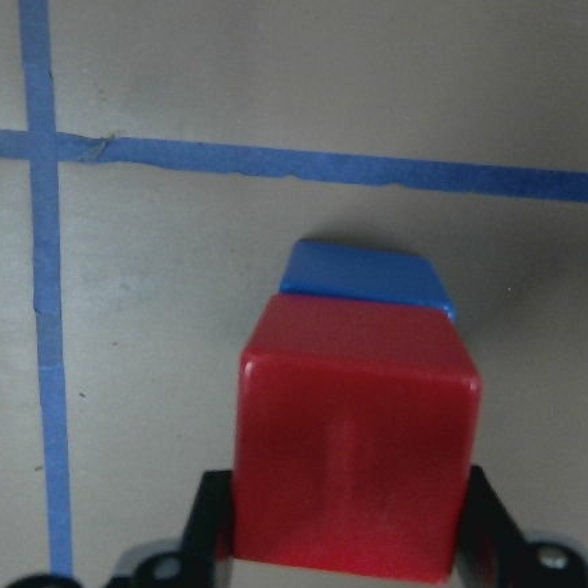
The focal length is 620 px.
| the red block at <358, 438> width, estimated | 1.9 in |
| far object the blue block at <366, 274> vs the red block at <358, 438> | the blue block |
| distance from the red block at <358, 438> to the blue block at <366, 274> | 2.8 in |
